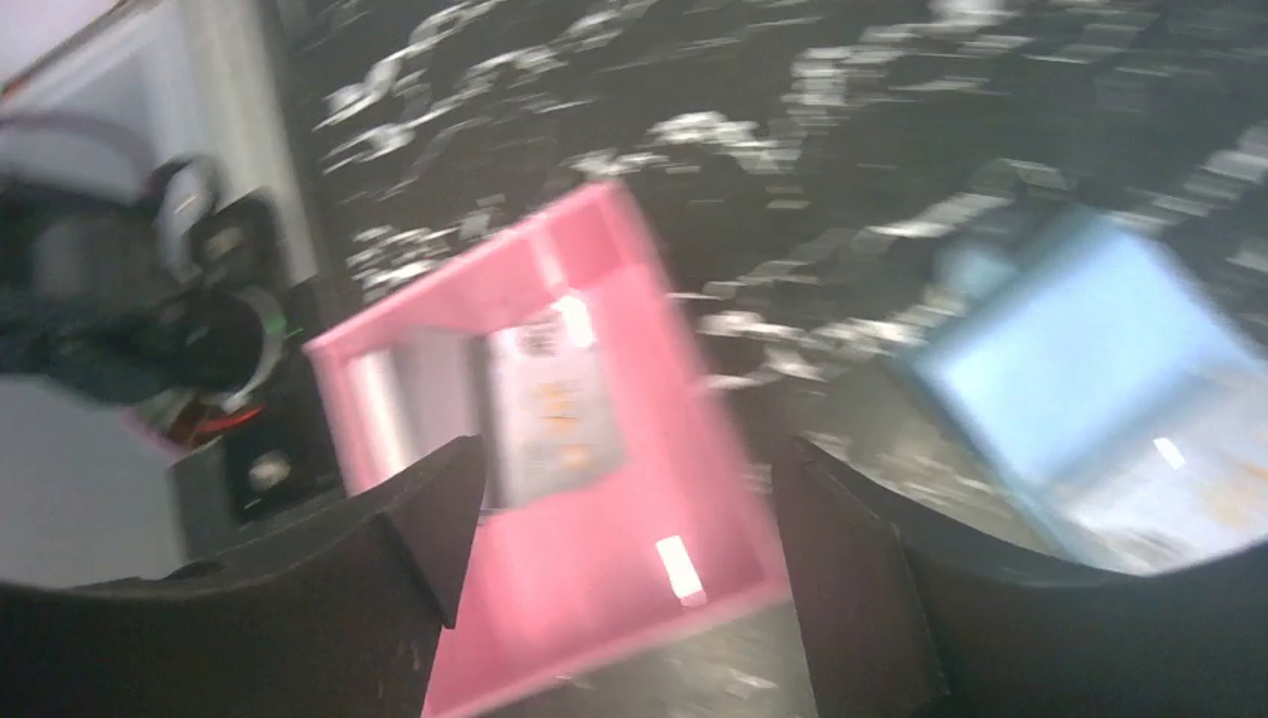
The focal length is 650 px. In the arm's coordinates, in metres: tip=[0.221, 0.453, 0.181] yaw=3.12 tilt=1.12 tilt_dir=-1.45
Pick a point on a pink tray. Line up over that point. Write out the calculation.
Pink tray: at (636, 560)
Where the gripper would land: (710, 478)
Offset right in the picture ~ -0.036 m
Offset up in the picture ~ -0.036 m
Picture right, in the arm's axes = (cos(yaw), sin(yaw)) = (cos(3.12), sin(3.12)) = (-1.000, 0.022)
Picture up, in the arm's axes = (-sin(yaw), cos(yaw)) = (-0.022, -1.000)
Move = offset right * picture right + offset up * picture up = -0.036 * (-1.000, 0.022) + (-0.036) * (-0.022, -1.000) = (0.037, 0.035) m
Goal = tip + move = (0.221, 0.453) + (0.037, 0.035) = (0.258, 0.488) m
Distance to move = sqrt(0.037**2 + 0.035**2) = 0.051 m
Lined up already (within 0.02 m)? 0.051 >= 0.02, so no
